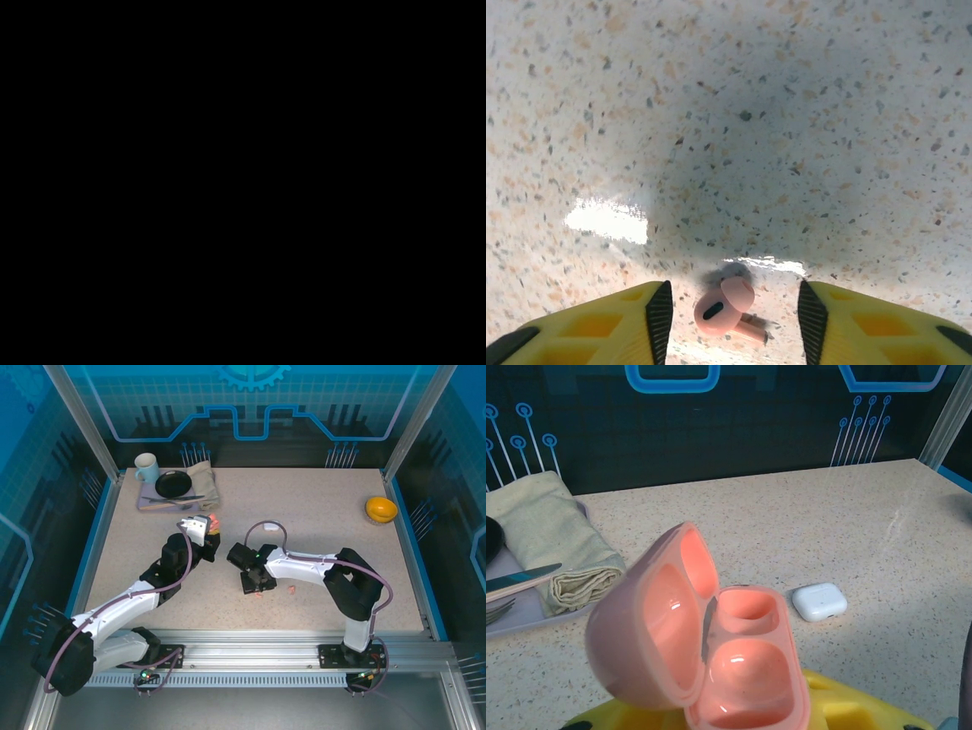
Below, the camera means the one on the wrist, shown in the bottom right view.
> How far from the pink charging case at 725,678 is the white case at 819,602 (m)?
Roughly 0.315 m.
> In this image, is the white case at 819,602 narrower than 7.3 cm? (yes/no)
Yes.
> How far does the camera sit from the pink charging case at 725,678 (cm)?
Roughly 6.6 cm.
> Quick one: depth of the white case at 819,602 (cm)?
Roughly 36.8 cm.
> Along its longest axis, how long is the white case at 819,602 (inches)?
Roughly 2.4 in.
